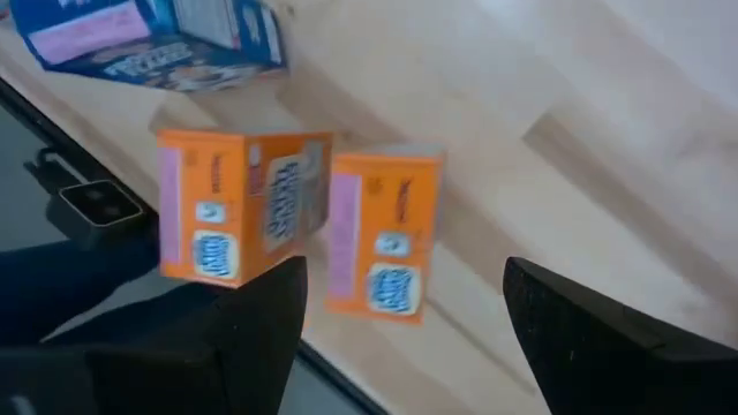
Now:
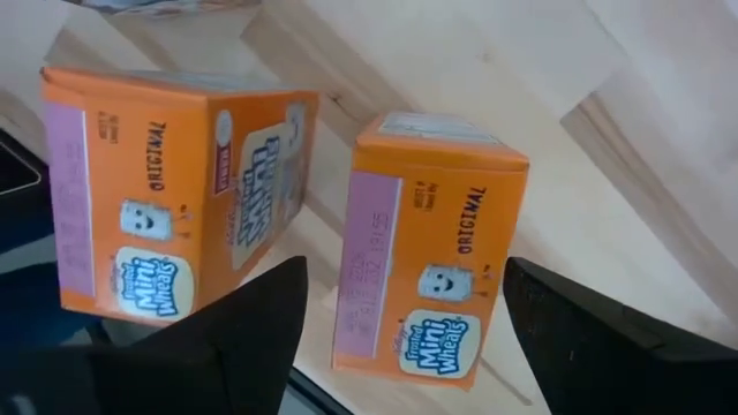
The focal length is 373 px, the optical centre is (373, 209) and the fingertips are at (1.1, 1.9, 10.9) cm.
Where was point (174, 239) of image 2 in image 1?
[227, 222]
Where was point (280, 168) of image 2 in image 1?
[300, 186]
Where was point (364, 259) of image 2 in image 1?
[342, 230]
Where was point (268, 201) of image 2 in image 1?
[291, 208]
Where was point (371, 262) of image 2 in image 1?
[346, 231]
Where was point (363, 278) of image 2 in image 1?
[342, 243]
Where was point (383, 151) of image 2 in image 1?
[349, 159]
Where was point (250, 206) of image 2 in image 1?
[276, 209]
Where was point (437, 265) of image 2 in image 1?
[386, 231]
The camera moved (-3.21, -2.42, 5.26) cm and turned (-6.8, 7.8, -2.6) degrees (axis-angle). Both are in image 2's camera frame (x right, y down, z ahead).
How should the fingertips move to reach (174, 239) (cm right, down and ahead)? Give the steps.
In image 1: (227, 222)
Lens distortion: small
Corrected for the turn = (227, 222) rotated by (6.8, -7.8, 2.6) degrees = (165, 169)
Shift in y = 169 - 239 = -70 px
Pixels from centre = 169 - 209 = -40 px
Depth = (focal length * move down - pixels from centre * move ahead) / shift = (373 * (-2.42) - (-40) * 5.26) / (-70) = (-902.66 - (-210.4)) / (-70) = -692.26 / (-70) = 9.9 cm
Right of the camera = (x - centre x) * depth / focal length = (174 - 373) * 9.9 / 373 = -5.3 cm
Down from the camera = (y - centre y) * depth / focal length = (239 - 209) * 9.9 / 373 = 0.8 cm
Offset = (right, down, depth) - fingertips = (-5.3, 0.8, 9.9) - (1.1, 1.9, 10.9) = (-6.4, -1.1, -1.0) cm
Would the fingertips close on that exact spot? no
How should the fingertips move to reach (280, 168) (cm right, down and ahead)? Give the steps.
In image 1: (300, 186)
Lens distortion: small
Corrected for the turn = (300, 186) rotated by (6.8, -7.8, 2.6) degrees = (246, 135)
Shift in x = 246 - 280 = -34 px
Pixels from centre = 246 - 373 = -127 px
Depth = (focal length * move right - pixels from centre * move ahead) / shift = (373 * (-3.21) - (-127) * 5.26) / (-34) = (-1197.33 - (-668.02)) / (-34) = -529.31 / (-34) = 15.6 cm
Right of the camera = (x - centre x) * depth / focal length = (280 - 373) * 15.6 / 373 = -3.9 cm
Down from the camera = (y - centre y) * depth / focal length = (168 - 209) * 15.6 / 373 = -1.7 cm
Offset = (right, down, depth) - fingertips = (-3.9, -1.7, 15.6) - (1.1, 1.9, 10.9) = (-5.0, -3.6, 4.7) cm
Would the fingertips close on that exact spot? no
